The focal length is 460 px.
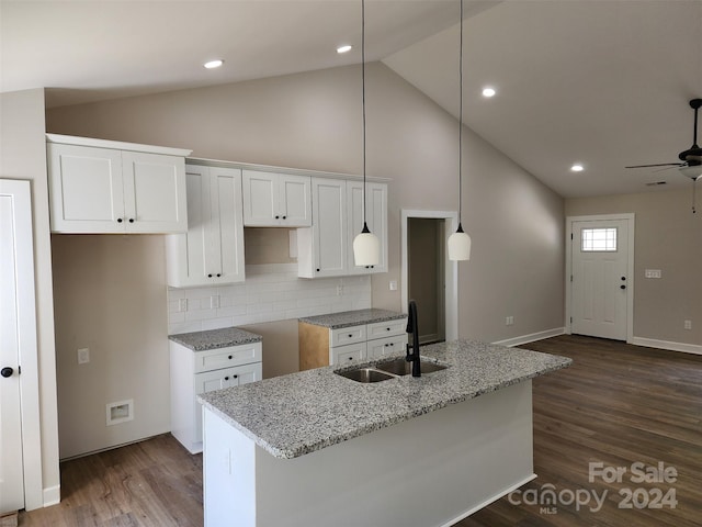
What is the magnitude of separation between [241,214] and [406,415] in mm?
2493

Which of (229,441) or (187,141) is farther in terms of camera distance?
(187,141)

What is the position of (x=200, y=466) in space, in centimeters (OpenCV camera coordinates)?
(-111, 149, 340)

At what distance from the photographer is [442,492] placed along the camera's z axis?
104 inches

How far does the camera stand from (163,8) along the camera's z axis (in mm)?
2061

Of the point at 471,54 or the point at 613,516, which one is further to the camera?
the point at 471,54

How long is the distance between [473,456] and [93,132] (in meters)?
3.53

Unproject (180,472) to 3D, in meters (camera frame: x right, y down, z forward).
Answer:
(-1.22, 1.50, 3.31)

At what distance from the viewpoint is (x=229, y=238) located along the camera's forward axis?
3.88 metres

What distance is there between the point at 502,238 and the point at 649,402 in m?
2.92

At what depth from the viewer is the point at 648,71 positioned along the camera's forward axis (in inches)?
172

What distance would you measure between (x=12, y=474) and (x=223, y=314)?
1851mm

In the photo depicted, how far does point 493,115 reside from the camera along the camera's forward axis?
586 cm

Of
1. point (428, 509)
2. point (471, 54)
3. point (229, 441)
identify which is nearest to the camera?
point (229, 441)

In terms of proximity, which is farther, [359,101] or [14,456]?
[359,101]

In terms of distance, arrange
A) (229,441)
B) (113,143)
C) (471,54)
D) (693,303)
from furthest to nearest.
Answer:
(693,303) → (471,54) → (113,143) → (229,441)

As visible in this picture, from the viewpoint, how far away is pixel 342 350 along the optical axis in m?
4.39

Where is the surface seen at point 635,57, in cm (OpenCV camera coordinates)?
(261, -189, 423)

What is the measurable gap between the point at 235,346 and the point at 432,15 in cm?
319

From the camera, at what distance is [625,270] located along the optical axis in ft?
23.8

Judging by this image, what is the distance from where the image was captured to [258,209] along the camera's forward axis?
4.03 m

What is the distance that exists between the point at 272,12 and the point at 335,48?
1.47 m

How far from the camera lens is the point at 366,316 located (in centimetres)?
479
